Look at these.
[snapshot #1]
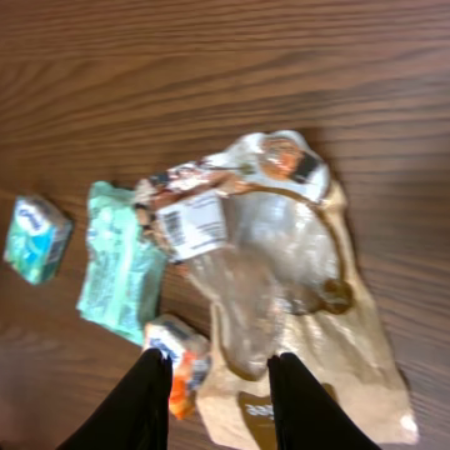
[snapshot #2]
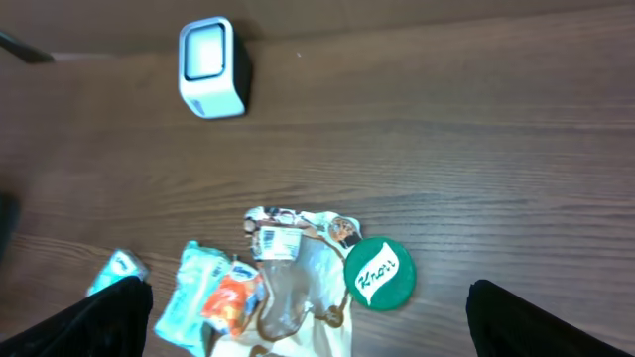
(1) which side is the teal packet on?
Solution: left
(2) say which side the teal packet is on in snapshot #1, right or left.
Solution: left
